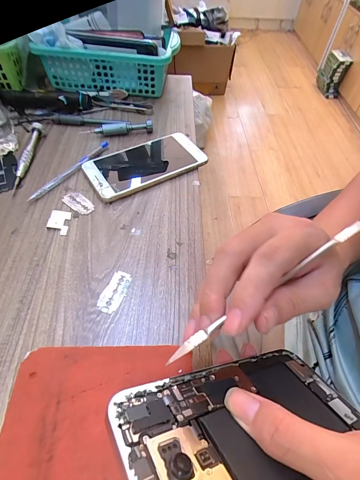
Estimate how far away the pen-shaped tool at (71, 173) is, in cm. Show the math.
Edge pixels: (28, 201), (108, 144)
Actual span across the line of sight ≈ 12.7 cm
Span in the image = √((108 - 28)² + (201 - 144)²) = 98 px
Focal length ≈ 280 px
Depth = focal length · actual span / span in the image = 280 · 12.7 / 98 = 36.3 cm
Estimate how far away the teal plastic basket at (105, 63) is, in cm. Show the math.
Edge pixels: (31, 53), (179, 38)
Actual span across the line of sight ≈ 25.7 cm
Span in the image = √((179 - 31)² + (53 - 38)²) = 149 px
Depth = focal length · actual span / span in the image = 280 · 25.7 / 149 = 48.3 cm
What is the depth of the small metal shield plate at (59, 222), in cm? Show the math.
Edge pixels: (67, 211), (60, 235)
Actual span across the line of sight ≈ 2.7 cm
Span in the image = √((67 - 60)² + (235 - 211)²) = 25 px
Depth = focal length · actual span / span in the image = 280 · 2.7 / 25 = 30.2 cm
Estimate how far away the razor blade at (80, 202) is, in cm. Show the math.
Edge pixels: (66, 194), (90, 213)
Actual span across the line of sight ≈ 3.6 cm
Span in the image = √((90 - 66)² + (213 - 194)²) = 31 px
Depth = focal length · actual span / span in the image = 280 · 3.6 / 31 = 32.5 cm
